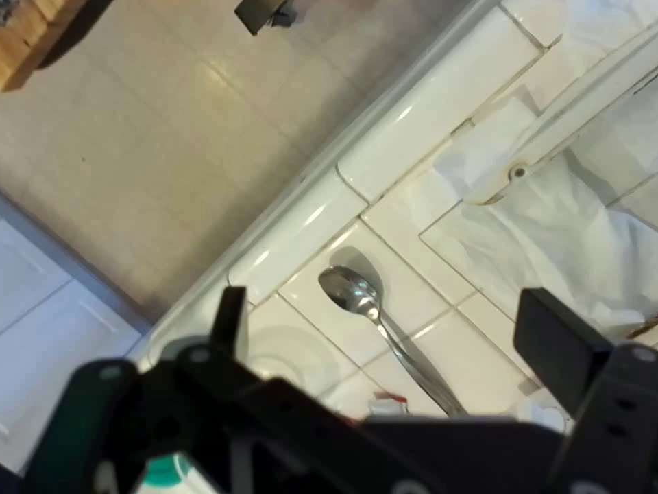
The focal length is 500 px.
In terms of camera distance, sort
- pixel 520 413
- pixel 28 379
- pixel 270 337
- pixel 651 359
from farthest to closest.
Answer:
1. pixel 28 379
2. pixel 270 337
3. pixel 520 413
4. pixel 651 359

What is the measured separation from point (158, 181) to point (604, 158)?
1.359 meters

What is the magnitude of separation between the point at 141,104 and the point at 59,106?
0.275 metres

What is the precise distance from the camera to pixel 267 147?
1399mm

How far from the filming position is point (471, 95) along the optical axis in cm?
35.6

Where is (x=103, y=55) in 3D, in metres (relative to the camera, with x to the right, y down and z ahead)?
(-0.629, -0.534, 1.361)

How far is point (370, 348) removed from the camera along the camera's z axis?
18.63 inches

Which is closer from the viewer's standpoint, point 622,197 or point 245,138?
point 622,197

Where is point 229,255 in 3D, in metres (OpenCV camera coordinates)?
(-0.099, 0.008, 0.489)

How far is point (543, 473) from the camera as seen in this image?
0.280 ft

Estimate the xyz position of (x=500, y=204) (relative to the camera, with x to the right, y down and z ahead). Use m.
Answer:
(0.117, -0.029, 0.355)

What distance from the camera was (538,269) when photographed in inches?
15.05

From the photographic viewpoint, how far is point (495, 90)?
35.2 centimetres

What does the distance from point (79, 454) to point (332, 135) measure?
1.313 metres

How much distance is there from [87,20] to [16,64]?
83 mm

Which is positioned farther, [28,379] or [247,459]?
[28,379]

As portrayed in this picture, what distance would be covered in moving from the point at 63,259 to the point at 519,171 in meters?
1.649

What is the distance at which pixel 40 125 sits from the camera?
1496mm

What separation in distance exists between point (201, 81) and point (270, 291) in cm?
104.7

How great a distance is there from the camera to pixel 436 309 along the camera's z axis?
0.438m

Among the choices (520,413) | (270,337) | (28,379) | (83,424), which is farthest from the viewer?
(28,379)

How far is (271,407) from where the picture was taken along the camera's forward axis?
0.090 m

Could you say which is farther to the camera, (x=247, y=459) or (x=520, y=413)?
(x=520, y=413)
